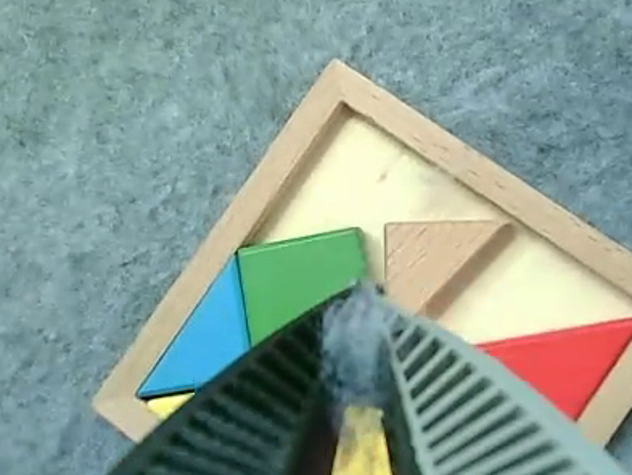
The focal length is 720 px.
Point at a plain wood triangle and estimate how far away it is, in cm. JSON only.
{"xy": [433, 258], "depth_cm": 20.1}
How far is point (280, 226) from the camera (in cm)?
21.0
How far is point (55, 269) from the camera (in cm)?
21.9
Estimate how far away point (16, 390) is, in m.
0.22
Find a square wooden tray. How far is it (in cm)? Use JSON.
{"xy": [529, 197], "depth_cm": 19.9}
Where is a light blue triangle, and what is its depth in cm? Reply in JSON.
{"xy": [205, 343], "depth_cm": 20.3}
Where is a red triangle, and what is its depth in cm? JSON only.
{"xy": [562, 361], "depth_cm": 18.9}
